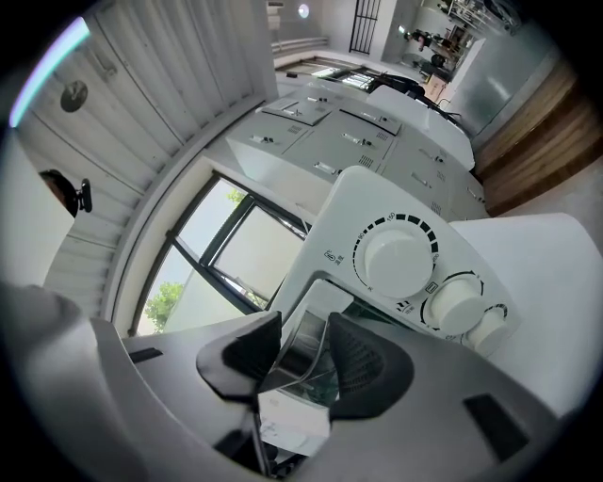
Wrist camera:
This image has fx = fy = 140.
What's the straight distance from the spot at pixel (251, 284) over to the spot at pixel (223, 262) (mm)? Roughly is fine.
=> 375 millimeters
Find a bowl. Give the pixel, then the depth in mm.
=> Not in this picture
